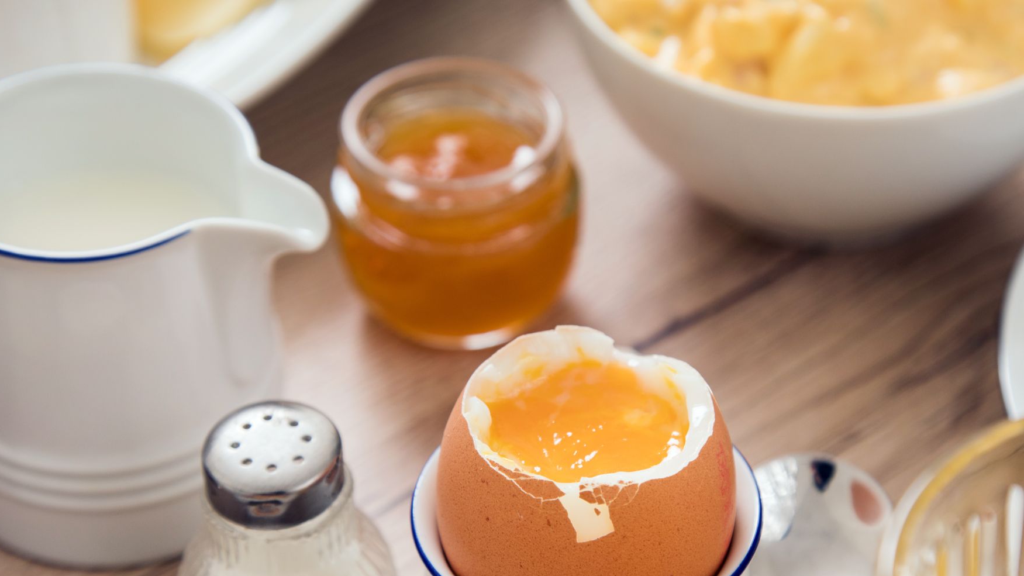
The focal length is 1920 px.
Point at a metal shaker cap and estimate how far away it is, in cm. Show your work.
Position in the image: (273, 465)
Edges: (205, 476), (341, 452)
Size in pixels = sqrt((341 - 205)^2 + (476 - 452)^2) = 138 px
Real size ≈ 2.4 cm
Depth = focal length * real size / size in pixels = 1920 * 2.4 / 138 = 33.4 cm
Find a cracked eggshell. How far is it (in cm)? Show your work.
Position in the image: (588, 516)
Edges: (437, 482), (732, 526)
Size in pixels = sqrt((732 - 437)^2 + (526 - 482)^2) = 298 px
Real size ≈ 4.8 cm
Depth = focal length * real size / size in pixels = 1920 * 4.8 / 298 = 30.9 cm
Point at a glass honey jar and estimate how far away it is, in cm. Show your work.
Position in the image: (455, 201)
Edges: (441, 60), (469, 347)
Size in pixels = sqrt((469 - 441)^2 + (347 - 60)^2) = 288 px
Real size ≈ 6.3 cm
Depth = focal length * real size / size in pixels = 1920 * 6.3 / 288 = 42.0 cm
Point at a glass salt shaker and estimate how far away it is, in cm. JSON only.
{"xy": [284, 560], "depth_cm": 34.4}
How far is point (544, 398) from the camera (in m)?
0.325
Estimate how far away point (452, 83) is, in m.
0.432
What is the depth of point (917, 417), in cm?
39.8
